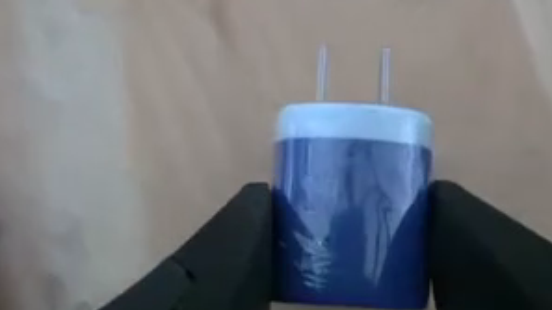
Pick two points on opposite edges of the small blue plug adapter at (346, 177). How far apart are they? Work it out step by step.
Physical size: about 2.5 cm
Edges: (276, 177), (428, 179)
Size in the image = sqrt((428 - 276)^2 + (179 - 177)^2) = 152 px
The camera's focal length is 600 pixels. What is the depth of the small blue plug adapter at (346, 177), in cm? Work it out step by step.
Depth = focal length * physical size / size in the image = 600 * 2.5 / 152 = 9.9 cm
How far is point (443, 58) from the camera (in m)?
0.139
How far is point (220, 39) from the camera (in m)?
0.144
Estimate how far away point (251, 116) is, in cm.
13.7
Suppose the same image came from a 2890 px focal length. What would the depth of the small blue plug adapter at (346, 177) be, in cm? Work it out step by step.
Depth = focal length * physical size / size in the image = 2890 * 2.5 / 152 = 47.5 cm
